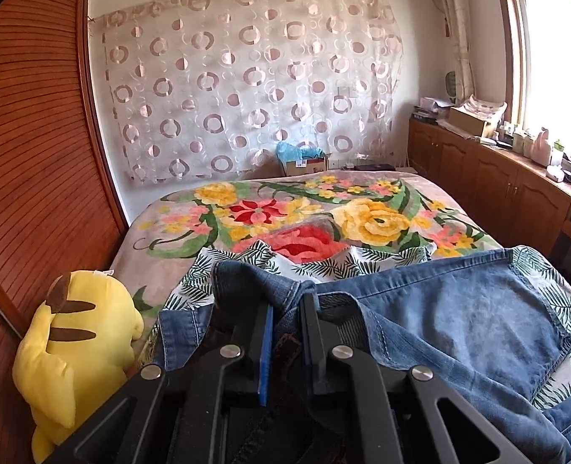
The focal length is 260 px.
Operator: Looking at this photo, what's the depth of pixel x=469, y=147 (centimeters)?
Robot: 130.4 centimeters
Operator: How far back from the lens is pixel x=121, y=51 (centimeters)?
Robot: 117.6 centimeters
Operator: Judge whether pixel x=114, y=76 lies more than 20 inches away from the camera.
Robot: yes
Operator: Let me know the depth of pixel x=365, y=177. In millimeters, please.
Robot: 1290 millimeters
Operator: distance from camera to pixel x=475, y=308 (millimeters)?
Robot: 255 millimeters
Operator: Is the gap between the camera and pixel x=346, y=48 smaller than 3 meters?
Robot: yes
